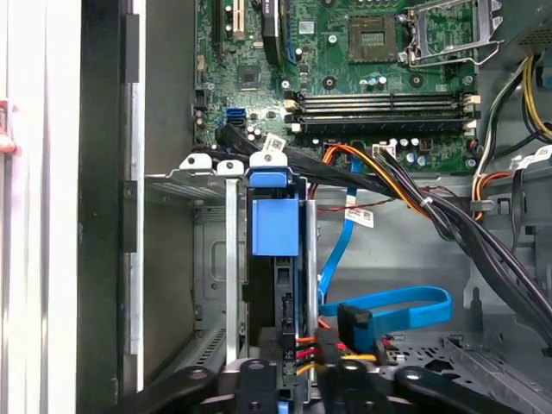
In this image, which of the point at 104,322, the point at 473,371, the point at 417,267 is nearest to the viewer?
the point at 104,322

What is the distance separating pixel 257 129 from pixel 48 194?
218 millimetres

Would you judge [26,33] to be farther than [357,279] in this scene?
Yes

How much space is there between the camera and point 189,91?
0.289 metres

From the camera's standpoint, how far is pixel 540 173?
21.4 centimetres

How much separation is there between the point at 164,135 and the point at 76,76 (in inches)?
7.61

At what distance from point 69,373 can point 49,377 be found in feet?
0.066

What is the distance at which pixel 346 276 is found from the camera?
1.030 ft

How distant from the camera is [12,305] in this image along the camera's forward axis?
1.089ft

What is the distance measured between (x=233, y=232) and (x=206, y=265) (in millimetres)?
163

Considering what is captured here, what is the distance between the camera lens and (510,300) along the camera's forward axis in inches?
7.26

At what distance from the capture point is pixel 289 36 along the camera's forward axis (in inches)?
11.71

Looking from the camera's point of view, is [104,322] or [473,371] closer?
[104,322]

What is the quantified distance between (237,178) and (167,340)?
0.131 metres

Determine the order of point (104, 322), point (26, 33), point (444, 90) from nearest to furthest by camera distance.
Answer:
point (104, 322)
point (444, 90)
point (26, 33)

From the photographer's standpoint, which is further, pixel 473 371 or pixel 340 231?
pixel 340 231

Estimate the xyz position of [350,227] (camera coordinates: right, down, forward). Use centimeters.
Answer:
(5.5, 1.1, 24.7)

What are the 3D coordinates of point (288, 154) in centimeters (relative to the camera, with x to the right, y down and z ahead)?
(1.0, -3.9, 23.4)

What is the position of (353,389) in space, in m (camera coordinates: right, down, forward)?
(0.022, 0.051, 0.097)

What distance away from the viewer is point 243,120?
300 millimetres

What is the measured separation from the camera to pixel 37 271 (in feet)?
1.086

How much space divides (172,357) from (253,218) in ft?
0.461

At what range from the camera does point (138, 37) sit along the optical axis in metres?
0.155
